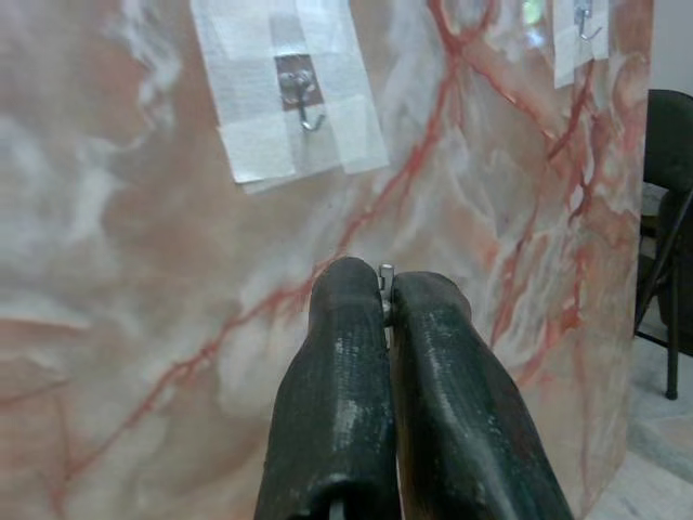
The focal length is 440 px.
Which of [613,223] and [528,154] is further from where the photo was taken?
[613,223]

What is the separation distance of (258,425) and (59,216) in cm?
14.4

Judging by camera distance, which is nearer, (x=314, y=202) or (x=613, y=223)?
(x=314, y=202)

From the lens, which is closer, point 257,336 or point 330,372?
point 330,372

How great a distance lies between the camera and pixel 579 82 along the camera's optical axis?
388 mm

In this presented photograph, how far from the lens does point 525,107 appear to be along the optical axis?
0.342 m

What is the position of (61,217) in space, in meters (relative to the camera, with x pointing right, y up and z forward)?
(-0.110, 0.017, 0.166)

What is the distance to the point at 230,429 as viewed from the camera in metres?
0.230

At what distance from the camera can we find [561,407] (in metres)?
0.495

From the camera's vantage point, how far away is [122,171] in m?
0.176

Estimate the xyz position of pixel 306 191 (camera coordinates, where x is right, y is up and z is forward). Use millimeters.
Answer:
(-22, 37, 232)

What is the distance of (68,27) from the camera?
0.516 ft

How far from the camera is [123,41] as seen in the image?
0.168 meters

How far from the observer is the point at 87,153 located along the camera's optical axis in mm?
168

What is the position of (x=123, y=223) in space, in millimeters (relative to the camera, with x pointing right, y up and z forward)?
(-93, 16, 180)

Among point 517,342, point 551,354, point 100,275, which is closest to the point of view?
point 100,275

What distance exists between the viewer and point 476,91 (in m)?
0.302

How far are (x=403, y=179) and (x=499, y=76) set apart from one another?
4.68 inches

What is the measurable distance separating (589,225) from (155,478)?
0.445 m

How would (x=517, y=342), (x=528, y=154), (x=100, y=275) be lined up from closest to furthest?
(x=100, y=275)
(x=528, y=154)
(x=517, y=342)

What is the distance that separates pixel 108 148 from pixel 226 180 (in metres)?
0.050

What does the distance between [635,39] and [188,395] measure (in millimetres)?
522
